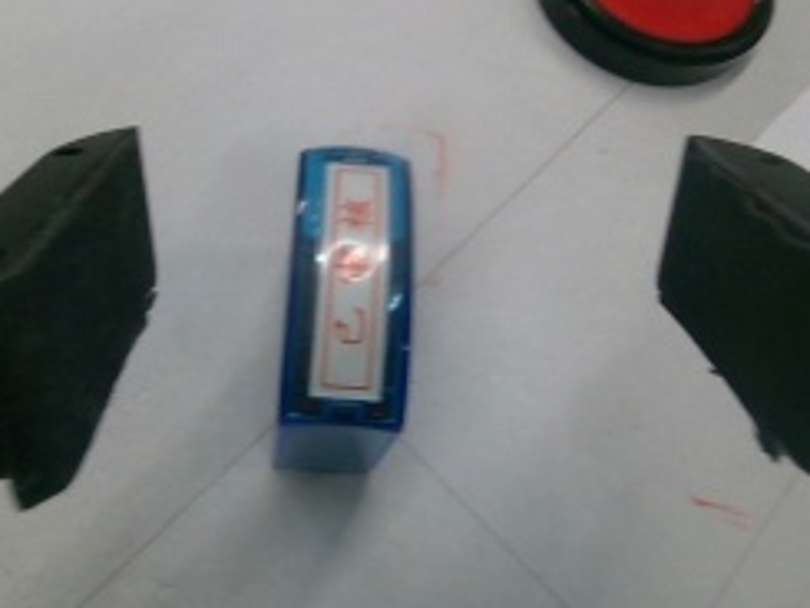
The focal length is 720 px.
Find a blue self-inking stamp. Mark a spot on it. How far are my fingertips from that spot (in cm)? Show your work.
Where the fingertips would meet: at (391, 213), depth ≈ 10.8 cm
Blue self-inking stamp: at (342, 398), depth ≈ 10.6 cm
Forward = object depth − fingertip depth = 10.6 − 10.8 = -0.2 cm
Right of the fingertips ≈ -0.7 cm
Down from the fingertips ≈ 2.7 cm
Total distance = √(forward² + right² + down²) = √((-0.2)² + (-0.7)² + 2.7²) = 2.8 cm
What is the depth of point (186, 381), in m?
0.156
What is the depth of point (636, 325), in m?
0.173
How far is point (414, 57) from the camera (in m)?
0.197
